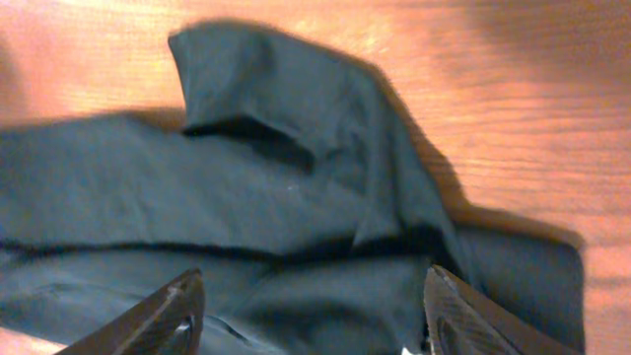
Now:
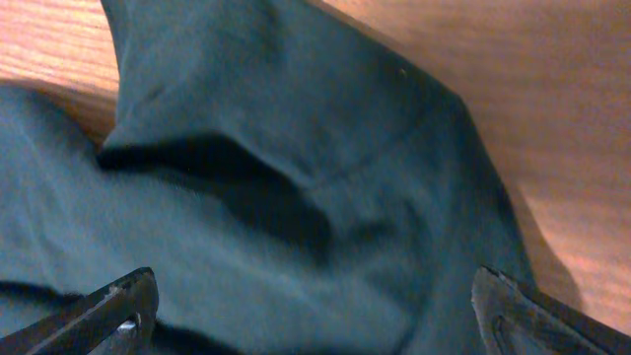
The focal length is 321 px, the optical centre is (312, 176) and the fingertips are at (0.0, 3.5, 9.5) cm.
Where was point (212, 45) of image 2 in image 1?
[238, 67]
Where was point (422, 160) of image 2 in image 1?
[356, 110]
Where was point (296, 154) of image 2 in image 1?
[288, 120]
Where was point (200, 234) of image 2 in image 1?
[241, 168]
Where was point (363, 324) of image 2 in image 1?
[338, 213]
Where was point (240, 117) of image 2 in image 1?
[255, 104]
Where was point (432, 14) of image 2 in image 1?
[352, 32]
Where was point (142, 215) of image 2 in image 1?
[208, 161]
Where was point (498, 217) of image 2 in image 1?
[403, 135]
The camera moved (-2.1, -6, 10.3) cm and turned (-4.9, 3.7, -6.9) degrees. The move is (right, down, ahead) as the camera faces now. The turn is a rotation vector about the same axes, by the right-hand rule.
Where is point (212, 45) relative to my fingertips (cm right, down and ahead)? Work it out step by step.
Same point in image 1: (238, 67)
Lens distortion: small
Corrected for the turn = (238, 67) rotated by (4.9, -3.7, 6.9) degrees = (229, 23)
Shift in y = 23 - 45 = -22 px
Pixels from centre = 23 - 176 = -153 px
Depth = (focal length × move down - pixels from centre × move ahead) / shift = (321 × (-6) - (-153) × 10.3) / (-22) = (-1926 - (-1575.9)) / (-22) = -350.1 / (-22) = 15.9 cm
Right of the camera = (x - centre x) × depth / focal length = (212 - 312) × 15.9 / 321 = -5.0 cm
Down from the camera = (y - centre y) × depth / focal length = (45 - 176) × 15.9 / 321 = -6.5 cm
Offset = (right, down, depth) - fingertips = (-5.0, -6.5, 15.9) - (0.0, 3.5, 9.5) = (-5.0, -10.0, 6.4) cm
Between the fingers? no
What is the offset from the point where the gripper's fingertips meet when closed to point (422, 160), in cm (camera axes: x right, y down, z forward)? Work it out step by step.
Same point in image 1: (356, 110)
Lens distortion: small
Corrected for the turn = (356, 110) rotated by (4.9, -3.7, 6.9) degrees = (345, 86)
Shift in x = 345 - 422 = -77 px
Pixels from centre = 345 - 312 = 33 px
Depth = (focal length × move right - pixels from centre × move ahead) / shift = (321 × (-2.1) - 33 × 10.3) / (-77) = (-674.1 - 339.9) / (-77) = -1014 / (-77) = 13.2 cm
Right of the camera = (x - centre x) × depth / focal length = (422 - 312) × 13.2 / 321 = 4.5 cm
Down from the camera = (y - centre y) × depth / focal length = (160 - 176) × 13.2 / 321 = -0.7 cm
Offset = (right, down, depth) - fingertips = (4.5, -0.7, 13.2) - (0.0, 3.5, 9.5) = (4.5, -4.2, 3.7) cm
Between the fingers? no
